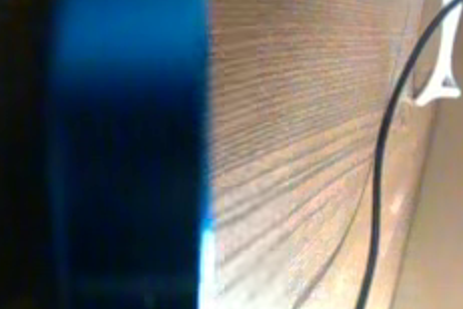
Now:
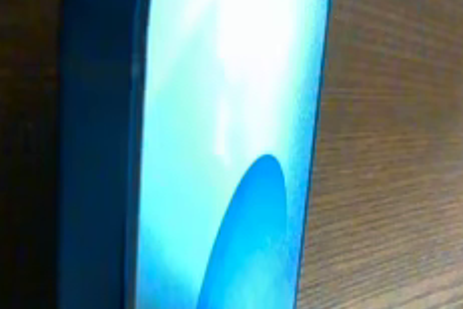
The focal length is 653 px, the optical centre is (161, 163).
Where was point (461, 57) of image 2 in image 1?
out of view
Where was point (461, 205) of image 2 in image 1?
[303, 73]
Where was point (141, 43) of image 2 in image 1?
moved
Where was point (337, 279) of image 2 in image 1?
hidden
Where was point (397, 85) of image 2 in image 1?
out of view
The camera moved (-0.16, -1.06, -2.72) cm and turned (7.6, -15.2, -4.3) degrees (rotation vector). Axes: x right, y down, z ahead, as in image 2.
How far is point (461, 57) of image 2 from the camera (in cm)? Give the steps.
Same point in image 1: out of view, so can't triangulate
Depth ≈ 18.5 cm
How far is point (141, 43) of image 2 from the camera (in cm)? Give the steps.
Same point in image 1: it moved, so can't triangulate
Depth ≈ 6.5 cm
